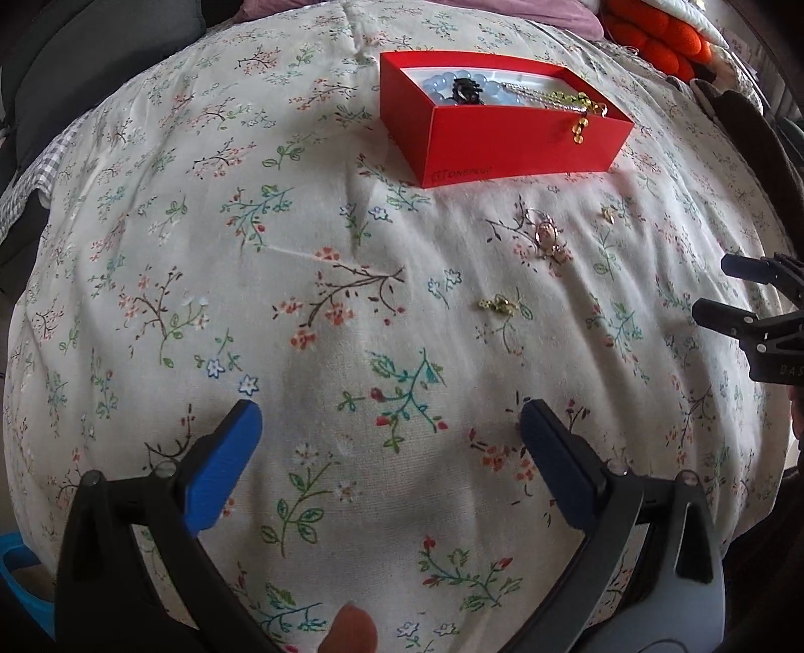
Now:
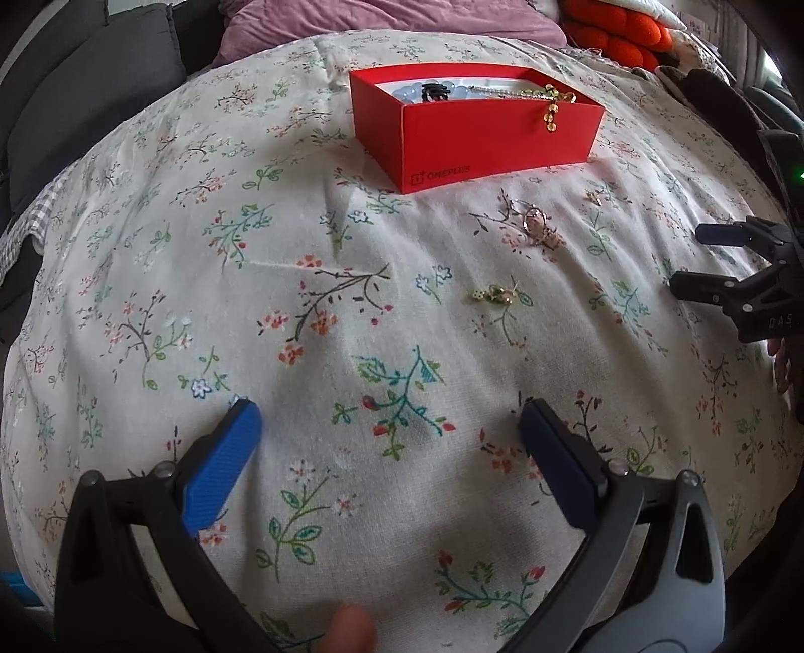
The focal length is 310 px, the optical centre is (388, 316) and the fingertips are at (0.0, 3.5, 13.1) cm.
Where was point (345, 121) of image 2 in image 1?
[370, 99]
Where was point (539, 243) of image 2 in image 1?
[548, 256]
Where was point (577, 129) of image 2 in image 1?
[603, 142]
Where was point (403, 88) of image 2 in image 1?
[433, 77]
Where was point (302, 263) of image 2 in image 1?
[321, 255]
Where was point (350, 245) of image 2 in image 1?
[368, 244]
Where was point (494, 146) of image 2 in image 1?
[518, 150]
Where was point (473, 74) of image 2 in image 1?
[506, 67]
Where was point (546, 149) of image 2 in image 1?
[569, 157]
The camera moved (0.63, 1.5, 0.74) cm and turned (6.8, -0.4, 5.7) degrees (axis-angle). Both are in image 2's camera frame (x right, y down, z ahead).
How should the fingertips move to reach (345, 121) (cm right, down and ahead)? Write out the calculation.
Same point in image 1: (370, 99)
Lens distortion: too large to triangulate
Estimated depth ~ 21.9 cm
Right of the camera ~ -3.6 cm
Down from the camera ~ -16.2 cm
Offset = (right, down, depth) - fingertips = (-3.6, -16.2, 21.9) - (0.0, 3.5, 13.1) = (-3.6, -19.7, 8.8) cm
Is that point where the fingertips would close? no
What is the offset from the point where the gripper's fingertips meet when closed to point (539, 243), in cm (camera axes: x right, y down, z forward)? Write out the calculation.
Same point in image 1: (548, 256)
Lens distortion: significant, but it mostly cancels in the depth
Without the rotation = (548, 256) rotated by (-6.8, 0.4, -5.7) degrees = (543, 278)
Shift in y = 278 - 243 = 35 px
Pixels from centre = 278 - 316 = -38 px
Depth = (focal length * move down - pixels from centre * move ahead) / shift = (310 * 1.5 - (-38) * 0.74) / 35 = (465 - (-28.12)) / 35 = 493.12 / 35 = 14.1 cm
Right of the camera ~ 7.7 cm
Down from the camera ~ -3.7 cm
Offset = (right, down, depth) - fingertips = (7.7, -3.7, 14.1) - (0.0, 3.5, 13.1) = (7.7, -7.2, 1.0) cm
Is that point where the fingertips would close? no
